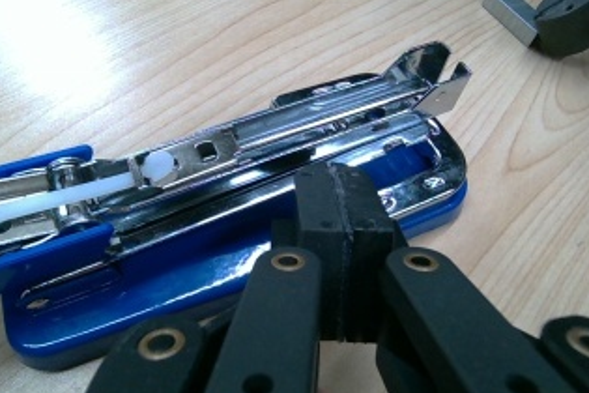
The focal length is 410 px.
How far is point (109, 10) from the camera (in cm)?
17.8
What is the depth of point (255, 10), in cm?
18.6
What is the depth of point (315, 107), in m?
0.11
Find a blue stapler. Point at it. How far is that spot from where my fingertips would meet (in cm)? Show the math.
Where the fingertips would meet: at (324, 200), depth ~ 11.2 cm
Blue stapler: at (64, 247), depth ~ 8.2 cm
Forward = object depth - fingertip depth = 8.2 - 11.2 = -3.0 cm
Right of the fingertips ~ -5.5 cm
Down from the fingertips ~ 0.9 cm
Total distance = sqrt(forward**2 + right**2 + down**2) = sqrt((-3.0)**2 + (-5.5)**2 + 0.9**2) = 6.3 cm
